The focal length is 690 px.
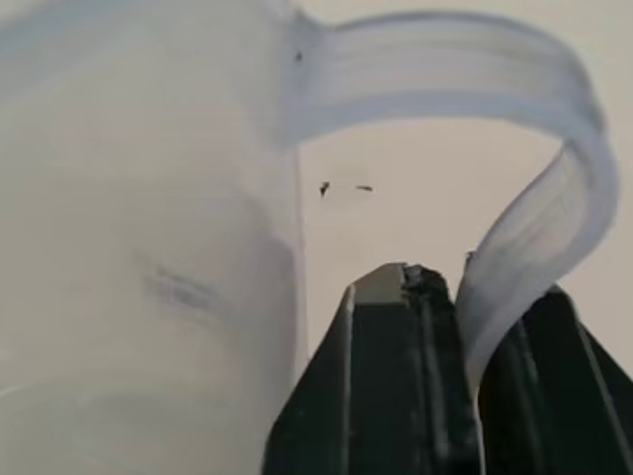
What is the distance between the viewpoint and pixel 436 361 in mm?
62

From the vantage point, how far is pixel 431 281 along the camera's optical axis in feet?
0.243

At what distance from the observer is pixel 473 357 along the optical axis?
6.5 centimetres

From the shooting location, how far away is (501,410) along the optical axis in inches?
2.39

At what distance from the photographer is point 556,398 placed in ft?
0.190

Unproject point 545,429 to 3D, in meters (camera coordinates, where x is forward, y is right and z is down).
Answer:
(0.056, 0.020, 0.016)

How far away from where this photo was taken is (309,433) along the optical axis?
0.059 meters

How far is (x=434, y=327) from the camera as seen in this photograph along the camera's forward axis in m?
0.066

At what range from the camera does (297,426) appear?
2.35 inches

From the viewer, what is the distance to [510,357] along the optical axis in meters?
0.062
